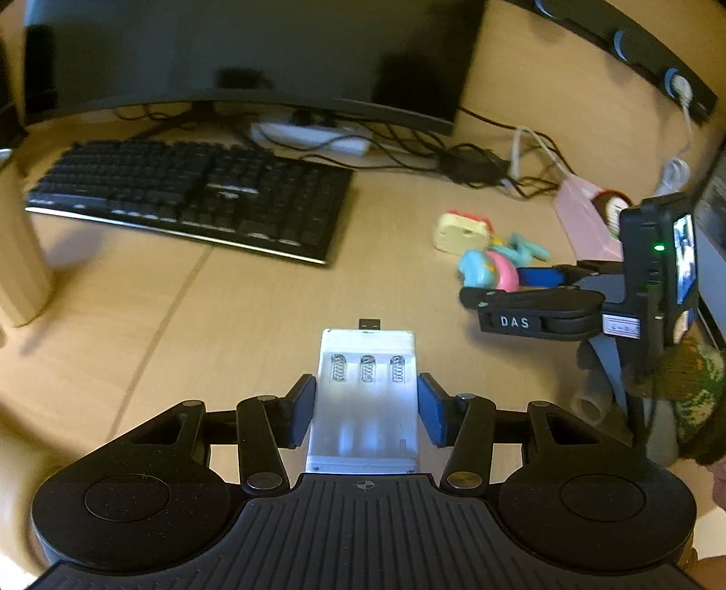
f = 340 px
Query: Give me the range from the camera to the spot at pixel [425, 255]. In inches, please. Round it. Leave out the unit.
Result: 13
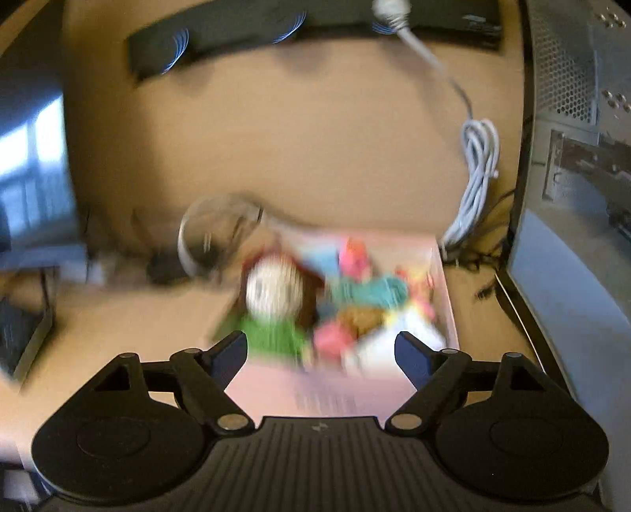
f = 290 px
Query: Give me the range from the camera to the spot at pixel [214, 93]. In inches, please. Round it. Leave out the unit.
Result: 13
